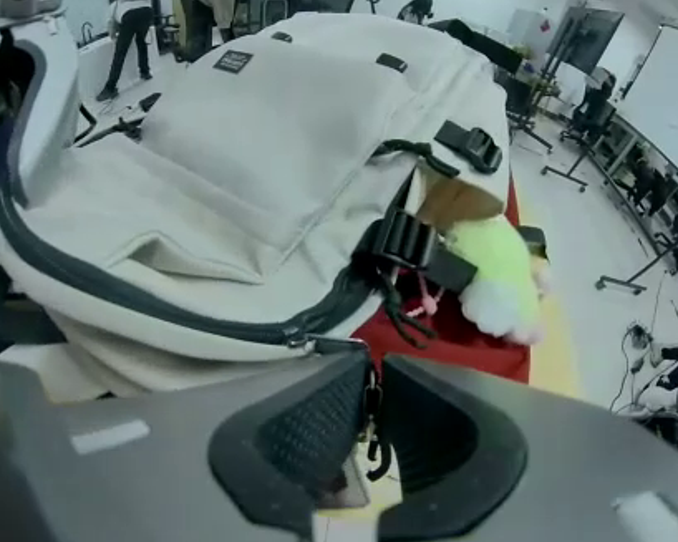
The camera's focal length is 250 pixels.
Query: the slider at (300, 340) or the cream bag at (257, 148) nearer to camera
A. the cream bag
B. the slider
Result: B. the slider
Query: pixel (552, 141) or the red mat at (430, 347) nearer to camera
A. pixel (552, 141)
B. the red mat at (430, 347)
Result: B. the red mat at (430, 347)
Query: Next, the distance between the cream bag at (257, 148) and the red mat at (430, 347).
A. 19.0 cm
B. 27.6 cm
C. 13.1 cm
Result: A. 19.0 cm
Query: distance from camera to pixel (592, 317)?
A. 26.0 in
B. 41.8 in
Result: B. 41.8 in
